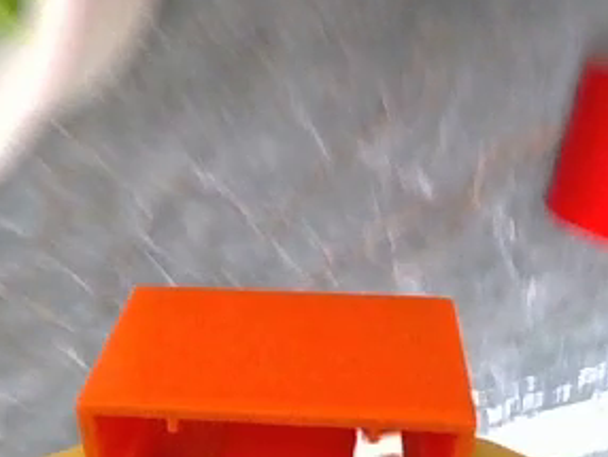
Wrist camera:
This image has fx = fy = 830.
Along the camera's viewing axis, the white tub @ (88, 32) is 12.3cm out.
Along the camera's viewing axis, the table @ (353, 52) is 17.2cm out.
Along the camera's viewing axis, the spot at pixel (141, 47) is 18.1cm out.
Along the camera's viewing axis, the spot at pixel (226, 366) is 7.0cm out.
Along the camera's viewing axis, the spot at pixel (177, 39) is 17.9cm out.
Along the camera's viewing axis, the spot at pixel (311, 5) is 17.1cm out.
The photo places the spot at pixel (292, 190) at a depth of 18.3cm.
